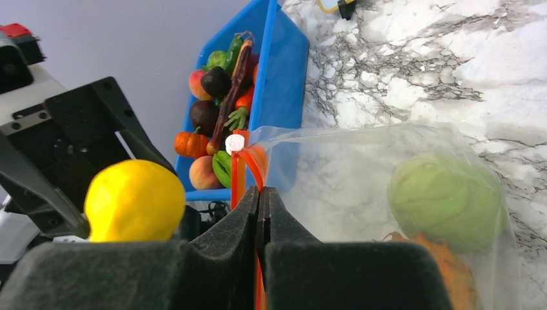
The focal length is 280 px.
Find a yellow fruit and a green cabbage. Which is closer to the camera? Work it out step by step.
Yellow fruit: at (133, 206), depth ≈ 18.7 cm
Green cabbage: at (445, 195), depth ≈ 23.7 cm
Depths: 18.7 < 23.7
Closer to the camera: yellow fruit
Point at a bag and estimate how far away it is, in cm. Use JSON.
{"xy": [363, 186], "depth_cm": 39.4}
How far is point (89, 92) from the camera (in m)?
0.259
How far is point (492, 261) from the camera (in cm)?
25.0
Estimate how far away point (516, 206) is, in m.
0.262
